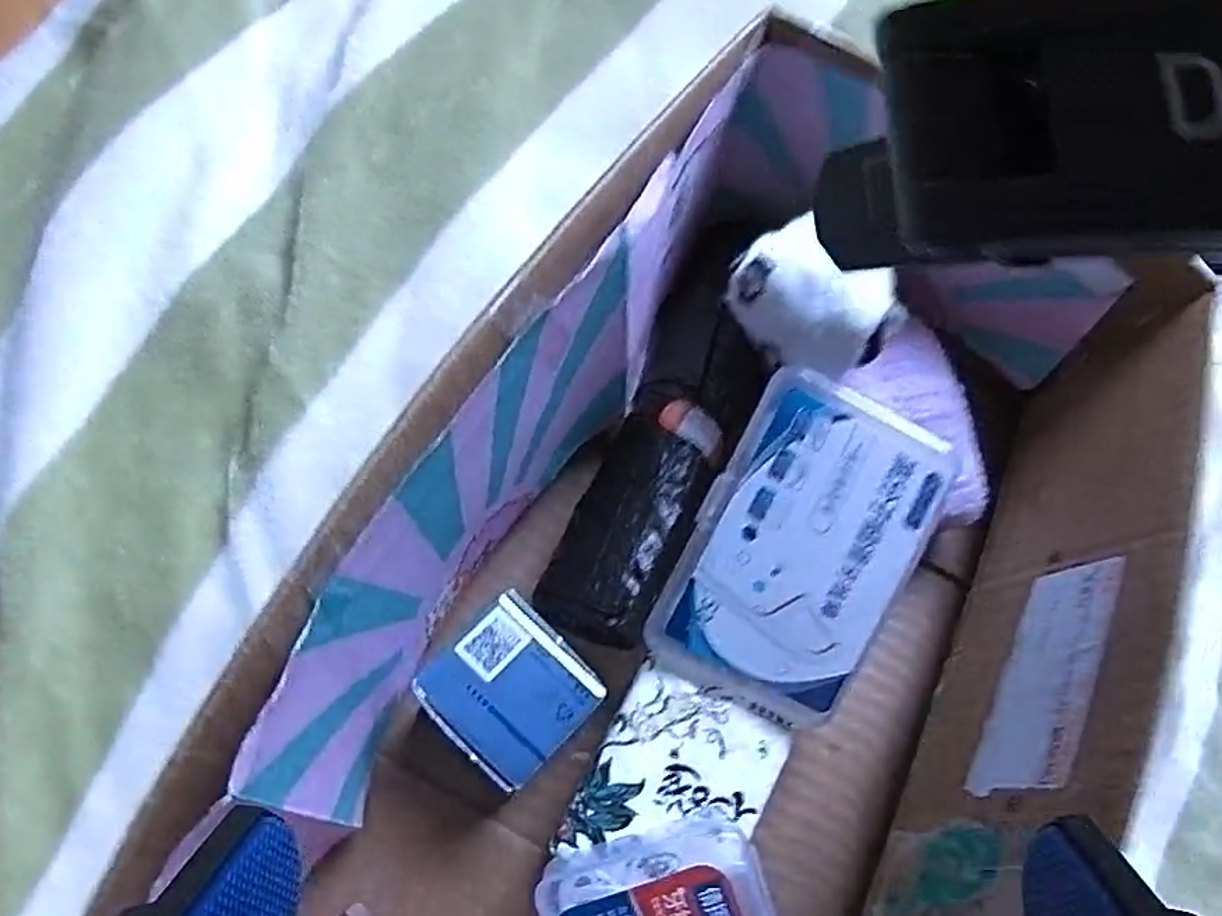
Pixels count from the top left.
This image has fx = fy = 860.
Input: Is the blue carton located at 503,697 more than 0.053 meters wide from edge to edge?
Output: No.
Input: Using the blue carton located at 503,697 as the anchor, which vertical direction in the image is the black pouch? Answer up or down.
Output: up
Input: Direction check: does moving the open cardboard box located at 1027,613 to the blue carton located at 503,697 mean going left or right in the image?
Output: left
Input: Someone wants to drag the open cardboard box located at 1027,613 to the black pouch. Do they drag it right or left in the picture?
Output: left
